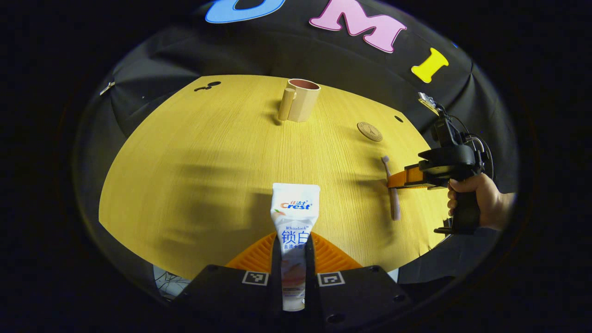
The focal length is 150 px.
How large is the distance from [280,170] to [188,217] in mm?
168

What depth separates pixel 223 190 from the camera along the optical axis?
19.9cm

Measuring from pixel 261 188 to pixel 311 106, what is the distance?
8.93 inches

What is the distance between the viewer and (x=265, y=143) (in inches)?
10.66

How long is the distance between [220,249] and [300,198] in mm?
136

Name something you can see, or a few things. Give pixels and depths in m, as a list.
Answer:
- white toothpaste tube (294, 208): 0.125 m
- beige cup (298, 100): 0.277 m
- wooden desktop (208, 152): 0.230 m
- toothbrush (392, 191): 0.260 m
- coaster (369, 131): 0.376 m

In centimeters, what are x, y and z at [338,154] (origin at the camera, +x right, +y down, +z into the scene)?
(9.0, -3.5, 29.4)

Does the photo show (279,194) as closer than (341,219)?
Yes

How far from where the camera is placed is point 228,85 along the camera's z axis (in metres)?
0.399

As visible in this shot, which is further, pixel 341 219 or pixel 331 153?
pixel 331 153

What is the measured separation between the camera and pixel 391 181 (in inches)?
10.45

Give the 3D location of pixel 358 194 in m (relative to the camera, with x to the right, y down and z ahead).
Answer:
(0.113, 0.049, 0.245)

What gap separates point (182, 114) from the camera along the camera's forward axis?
0.275m

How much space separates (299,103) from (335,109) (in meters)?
0.176

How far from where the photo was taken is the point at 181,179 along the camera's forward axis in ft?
0.622

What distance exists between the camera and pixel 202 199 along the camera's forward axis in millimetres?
183

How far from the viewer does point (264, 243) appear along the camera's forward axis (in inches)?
4.36

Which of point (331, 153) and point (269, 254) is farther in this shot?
point (331, 153)
